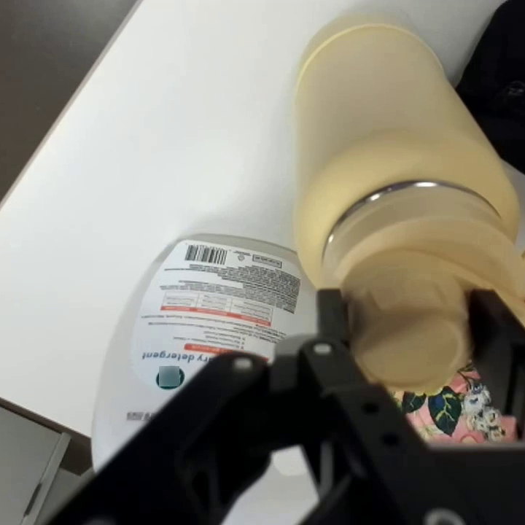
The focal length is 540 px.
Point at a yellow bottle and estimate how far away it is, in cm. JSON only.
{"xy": [407, 206], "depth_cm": 17.8}
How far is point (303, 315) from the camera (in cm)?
41.6
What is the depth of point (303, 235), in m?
0.205
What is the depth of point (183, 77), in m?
0.379
